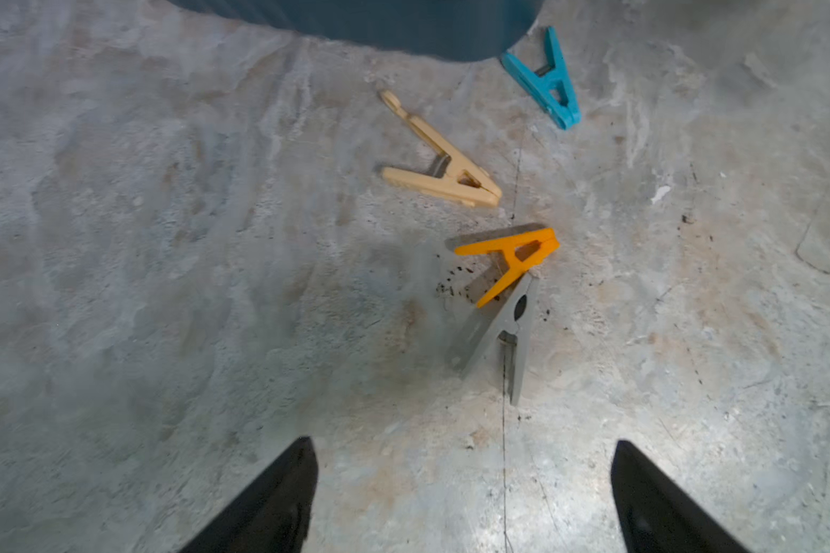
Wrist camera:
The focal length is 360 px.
Compared with the fingertips, the blue clothespin @ (543, 82) sits off to the side by 4.0 centimeters to the right.
The orange clothespin @ (543, 237) is located 10.0 centimeters from the end effector's fingertips.
To reach the grey clothespin @ (510, 324), the hand has to go right.
Getting the fingertips onto the beige clothespin @ (465, 184) requires moving 0.1 centimeters to the right, 3.2 centimeters up and 11.1 centimeters forward.
Counting only the direction the gripper points, the grey clothespin @ (510, 324) is ahead of the jaw tips by 6.8 centimeters.
To be level with the blue clothespin @ (543, 82), the gripper must still advance 13.1 centimeters.
